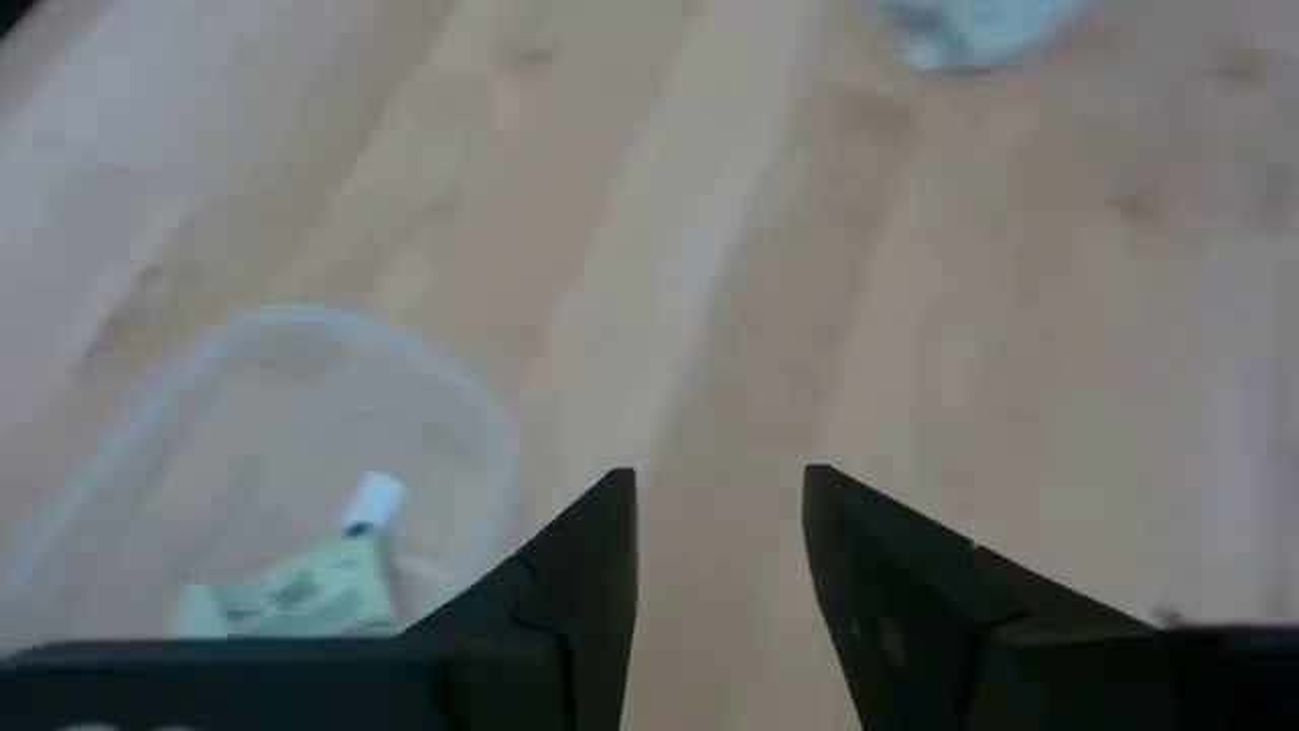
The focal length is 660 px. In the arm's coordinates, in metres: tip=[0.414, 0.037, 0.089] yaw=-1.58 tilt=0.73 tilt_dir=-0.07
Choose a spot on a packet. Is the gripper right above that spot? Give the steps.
Packet: at (295, 593)
Where the gripper would land: (674, 553)
Gap right in the image ≈ -0.112 m
Gap up in the image ≈ -0.012 m
Image right, in the arm's axes = (cos(yaw), sin(yaw)) = (cos(-1.58), sin(-1.58)) = (-0.009, -1.000)
Image up, in the arm's axes = (-sin(yaw), cos(yaw)) = (1.000, -0.009)
Move = gap right * image right + gap up * image up = -0.112 * (-0.009, -1.000) + (-0.012) * (1.000, -0.009) = (-0.011, 0.112) m
Target = tip + move = (0.414, 0.037) + (-0.011, 0.112) = (0.403, 0.149) m
Distance to move = sqrt((-0.011)^2 + 0.112^2) = 0.113 m
Lined up (within 0.02 m)? 0.113 >= 0.02, so no
